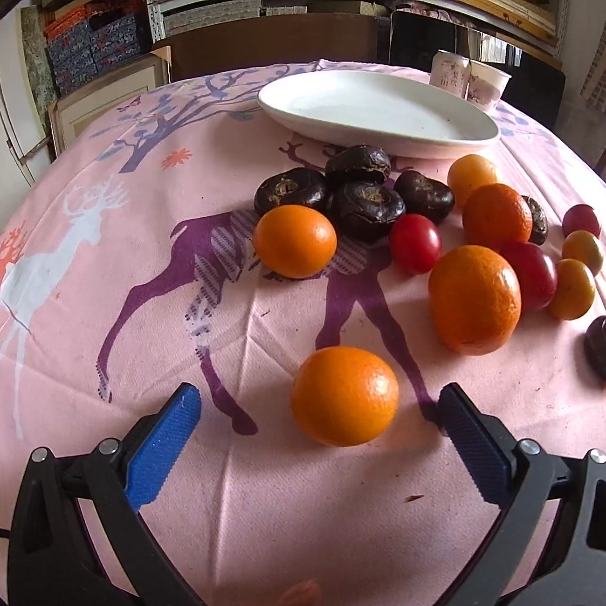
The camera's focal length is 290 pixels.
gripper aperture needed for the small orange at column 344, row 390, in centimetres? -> I'd estimate 3.5 cm.
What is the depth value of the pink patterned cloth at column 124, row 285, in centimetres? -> Depth: 14.3 cm.
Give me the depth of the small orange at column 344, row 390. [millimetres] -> I'd say 83 mm.
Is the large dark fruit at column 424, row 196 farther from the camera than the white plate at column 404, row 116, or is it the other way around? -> I think the white plate.
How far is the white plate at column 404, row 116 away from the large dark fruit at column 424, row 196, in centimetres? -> I get 18.5 cm.
